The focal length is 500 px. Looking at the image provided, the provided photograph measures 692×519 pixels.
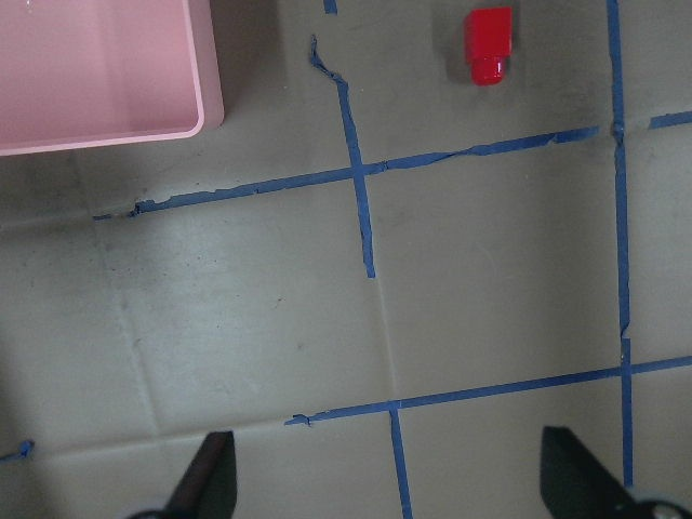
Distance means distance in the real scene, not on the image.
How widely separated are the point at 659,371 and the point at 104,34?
0.61 metres

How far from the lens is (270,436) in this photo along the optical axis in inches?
20.64

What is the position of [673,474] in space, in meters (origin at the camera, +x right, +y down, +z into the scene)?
(0.349, 0.231, 0.536)

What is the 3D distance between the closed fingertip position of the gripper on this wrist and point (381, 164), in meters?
0.33

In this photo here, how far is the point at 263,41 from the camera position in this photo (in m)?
0.43

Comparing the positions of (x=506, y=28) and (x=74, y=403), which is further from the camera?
(x=74, y=403)

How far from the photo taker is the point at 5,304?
49.0 centimetres

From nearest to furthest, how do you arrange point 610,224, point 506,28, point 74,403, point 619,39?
point 506,28
point 619,39
point 610,224
point 74,403

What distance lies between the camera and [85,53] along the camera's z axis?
0.43 m

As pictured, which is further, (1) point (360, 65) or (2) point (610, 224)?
(2) point (610, 224)

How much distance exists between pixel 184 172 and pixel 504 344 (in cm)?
34.8

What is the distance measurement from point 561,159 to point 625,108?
0.227ft

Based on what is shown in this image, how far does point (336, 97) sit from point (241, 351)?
261 mm

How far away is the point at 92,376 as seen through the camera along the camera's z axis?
0.51 meters

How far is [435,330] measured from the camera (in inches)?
19.54

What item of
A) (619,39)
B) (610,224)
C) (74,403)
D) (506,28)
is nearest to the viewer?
(506,28)

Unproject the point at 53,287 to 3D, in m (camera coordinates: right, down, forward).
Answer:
(-0.285, 0.027, 0.486)

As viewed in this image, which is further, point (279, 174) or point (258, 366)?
point (258, 366)

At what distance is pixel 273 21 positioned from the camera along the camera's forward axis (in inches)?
16.91

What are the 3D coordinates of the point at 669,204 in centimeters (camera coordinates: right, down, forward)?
(30.0, -5.1, 46.7)

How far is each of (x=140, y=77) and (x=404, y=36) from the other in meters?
0.23

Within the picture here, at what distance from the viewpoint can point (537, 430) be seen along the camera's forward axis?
20.60 inches

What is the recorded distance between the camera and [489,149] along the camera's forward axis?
0.46 meters

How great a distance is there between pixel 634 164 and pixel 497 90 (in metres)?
0.14

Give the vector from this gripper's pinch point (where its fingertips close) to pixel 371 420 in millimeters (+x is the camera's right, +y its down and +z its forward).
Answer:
(12, 108, 360)

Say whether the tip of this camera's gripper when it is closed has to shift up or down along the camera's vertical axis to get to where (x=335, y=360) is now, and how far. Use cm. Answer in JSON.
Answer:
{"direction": "down", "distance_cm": 4.4}

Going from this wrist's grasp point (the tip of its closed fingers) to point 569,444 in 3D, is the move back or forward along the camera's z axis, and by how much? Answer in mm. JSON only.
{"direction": "back", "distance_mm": 29}
